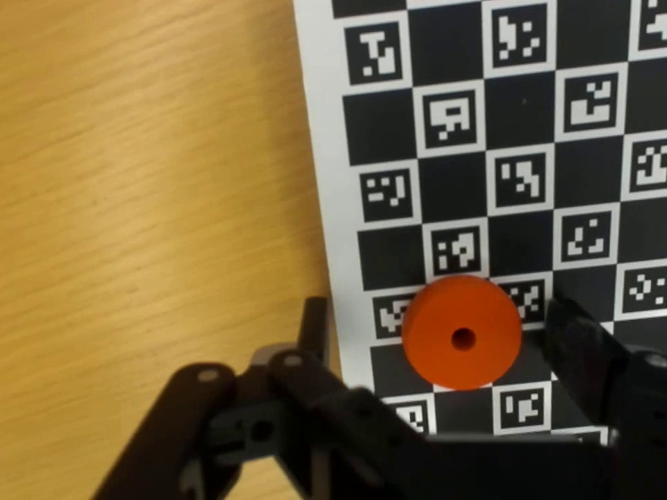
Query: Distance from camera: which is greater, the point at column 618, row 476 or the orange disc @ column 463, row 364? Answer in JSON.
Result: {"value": "orange disc @ column 463, row 364"}
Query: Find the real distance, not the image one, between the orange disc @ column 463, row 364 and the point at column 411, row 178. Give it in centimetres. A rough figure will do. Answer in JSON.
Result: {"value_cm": 6}
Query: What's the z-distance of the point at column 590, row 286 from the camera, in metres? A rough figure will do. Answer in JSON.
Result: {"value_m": 0.16}
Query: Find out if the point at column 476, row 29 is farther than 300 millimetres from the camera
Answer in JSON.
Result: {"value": false}
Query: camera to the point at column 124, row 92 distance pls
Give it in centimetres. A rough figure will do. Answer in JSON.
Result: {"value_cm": 16}
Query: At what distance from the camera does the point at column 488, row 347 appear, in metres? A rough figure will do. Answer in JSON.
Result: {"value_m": 0.16}
